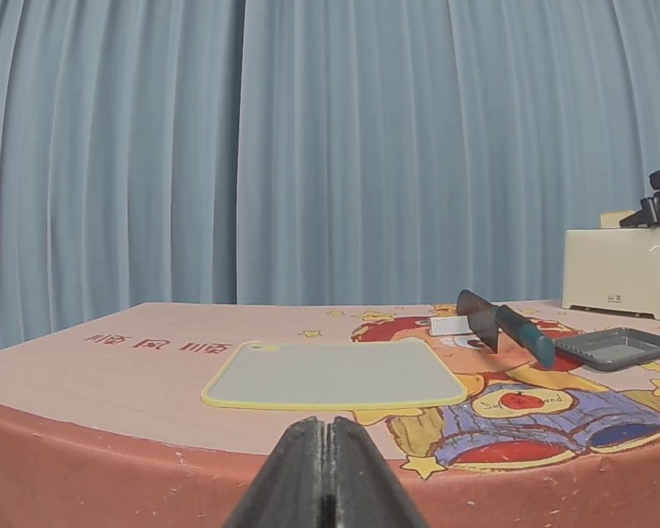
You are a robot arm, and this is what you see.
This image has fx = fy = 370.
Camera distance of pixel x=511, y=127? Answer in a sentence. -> By my estimate, pixel x=511, y=127 is 1.23 m from the camera.
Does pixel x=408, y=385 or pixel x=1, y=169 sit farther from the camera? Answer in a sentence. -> Of the two, pixel x=408, y=385 and pixel x=1, y=169, the farther is pixel x=1, y=169.
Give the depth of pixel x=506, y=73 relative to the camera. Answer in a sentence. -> The camera depth at pixel x=506, y=73 is 1.21 m.
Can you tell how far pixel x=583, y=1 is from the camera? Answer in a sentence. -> By my estimate, pixel x=583, y=1 is 1.16 m from the camera.
